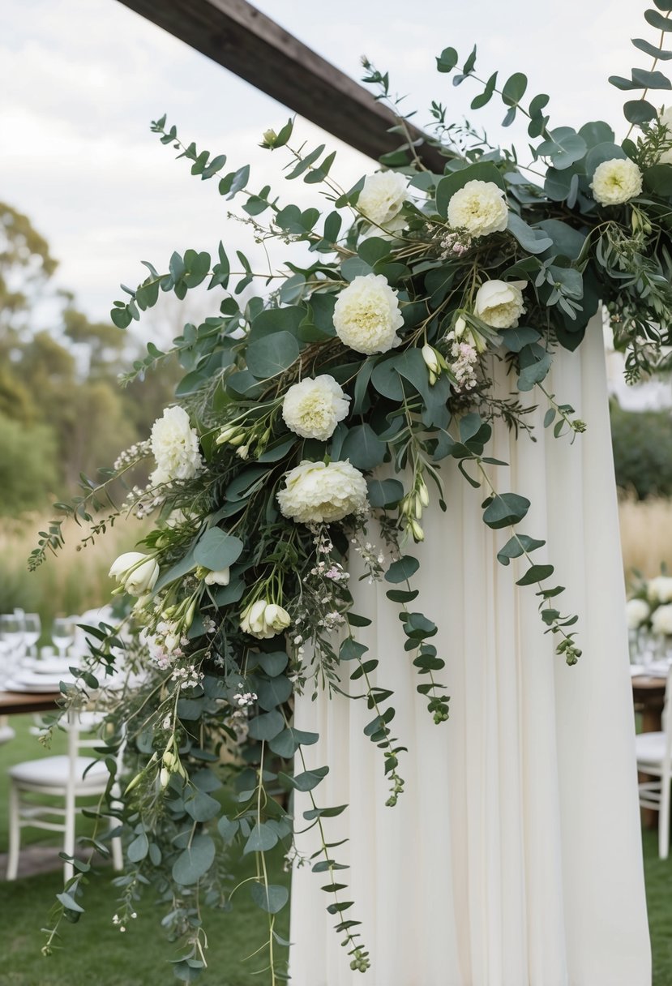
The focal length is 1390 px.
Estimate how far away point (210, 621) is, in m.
2.429
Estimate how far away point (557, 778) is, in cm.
248.2
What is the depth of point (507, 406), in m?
2.504
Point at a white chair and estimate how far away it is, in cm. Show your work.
Location: (58, 785)
Endpoints: (10, 880), (92, 713)
Span in the image = √((92 − 10)² + (880 − 713)²) = 186 px
Actual span ≈ 62.0 cm
Depth = focal length × actual span / span in the image = 1390 × 62.0 / 186 = 463.3 cm
